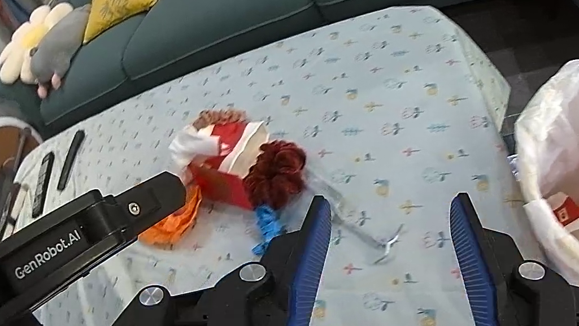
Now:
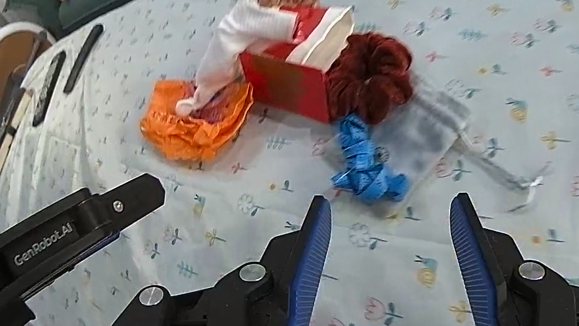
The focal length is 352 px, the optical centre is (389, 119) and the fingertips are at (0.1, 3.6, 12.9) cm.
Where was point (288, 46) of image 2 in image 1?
[219, 158]
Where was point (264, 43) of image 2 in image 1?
[202, 158]
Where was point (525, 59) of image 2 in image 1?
[392, 144]
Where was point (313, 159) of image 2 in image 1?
[245, 236]
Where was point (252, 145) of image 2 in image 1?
[205, 230]
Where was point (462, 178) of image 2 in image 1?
[340, 242]
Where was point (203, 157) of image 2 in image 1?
[172, 241]
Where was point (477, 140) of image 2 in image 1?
[351, 214]
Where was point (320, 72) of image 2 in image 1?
[238, 178]
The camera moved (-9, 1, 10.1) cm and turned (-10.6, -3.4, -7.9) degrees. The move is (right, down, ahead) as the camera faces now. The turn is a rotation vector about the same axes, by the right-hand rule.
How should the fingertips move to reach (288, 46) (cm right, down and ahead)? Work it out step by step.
Match in image 1: (219, 158)
Lens distortion: too large to triangulate
Depth ≈ 28.4 cm
Right of the camera ≈ -8.6 cm
Down from the camera ≈ -6.2 cm
Offset = (right, down, depth) - fingertips = (-8.6, -6.2, 28.4) - (0.1, 3.6, 12.9) = (-8.7, -9.8, 15.5) cm
Is that point where the fingertips would close? no
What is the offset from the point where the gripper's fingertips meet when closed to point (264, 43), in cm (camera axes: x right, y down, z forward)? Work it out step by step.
Match in image 1: (202, 158)
Lens distortion: too large to triangulate
Depth ≈ 26.9 cm
Right of the camera ≈ -10.2 cm
Down from the camera ≈ -6.2 cm
Offset = (right, down, depth) - fingertips = (-10.2, -6.2, 26.9) - (0.1, 3.6, 12.9) = (-10.3, -9.8, 14.0) cm
Is that point where the fingertips would close? no
